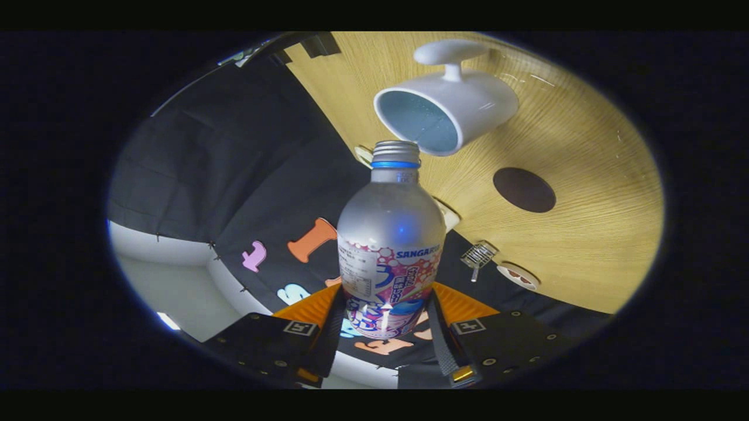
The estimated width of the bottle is 5.8 cm.
